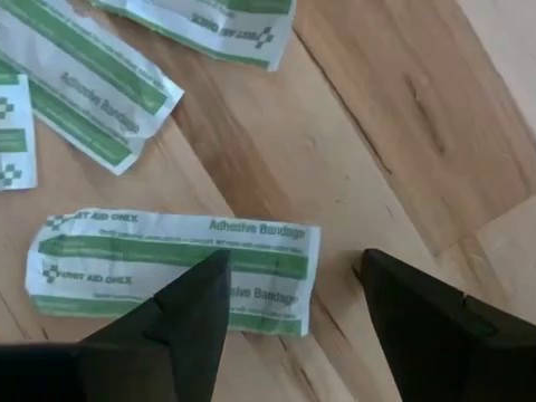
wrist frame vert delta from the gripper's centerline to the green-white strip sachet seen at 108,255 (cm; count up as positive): 0.1
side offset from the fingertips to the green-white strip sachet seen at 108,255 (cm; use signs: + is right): -5.9
